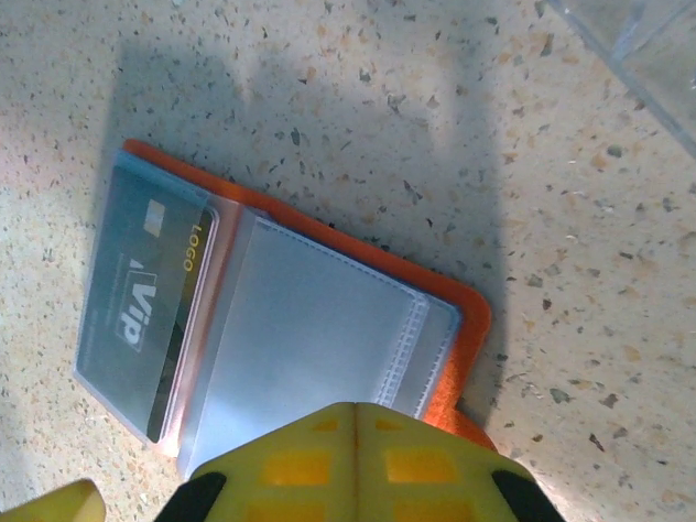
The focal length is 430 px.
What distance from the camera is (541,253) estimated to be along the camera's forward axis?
0.319 feet

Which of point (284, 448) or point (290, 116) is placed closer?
point (284, 448)

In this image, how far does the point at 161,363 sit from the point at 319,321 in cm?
6.6

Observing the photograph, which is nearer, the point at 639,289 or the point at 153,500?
the point at 639,289

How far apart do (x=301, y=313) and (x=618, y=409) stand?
0.079m

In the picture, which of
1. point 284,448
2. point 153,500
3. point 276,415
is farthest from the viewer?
point 153,500

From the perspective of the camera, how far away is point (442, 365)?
105 millimetres

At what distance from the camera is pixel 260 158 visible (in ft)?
0.441

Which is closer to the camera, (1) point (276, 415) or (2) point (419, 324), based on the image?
(2) point (419, 324)

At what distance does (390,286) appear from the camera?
0.106 meters

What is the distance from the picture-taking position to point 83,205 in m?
0.182

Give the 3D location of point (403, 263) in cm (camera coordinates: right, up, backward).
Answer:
(1.4, -0.1, -10.9)

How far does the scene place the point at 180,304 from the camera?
0.458ft

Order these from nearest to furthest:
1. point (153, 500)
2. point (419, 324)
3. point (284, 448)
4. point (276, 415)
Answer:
point (284, 448), point (419, 324), point (276, 415), point (153, 500)

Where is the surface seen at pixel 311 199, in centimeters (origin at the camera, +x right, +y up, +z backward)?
(-1.1, 1.8, -12.6)

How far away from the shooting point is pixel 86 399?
19.1 cm

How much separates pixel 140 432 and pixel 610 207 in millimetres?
163

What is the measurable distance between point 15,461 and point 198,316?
7.06 inches

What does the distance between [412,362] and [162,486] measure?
126 millimetres

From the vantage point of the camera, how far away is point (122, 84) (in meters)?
0.165

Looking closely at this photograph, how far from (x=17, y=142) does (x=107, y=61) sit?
0.077m

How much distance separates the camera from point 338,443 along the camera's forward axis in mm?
72

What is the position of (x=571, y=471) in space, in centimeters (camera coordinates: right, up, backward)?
(5.1, -4.8, -9.7)
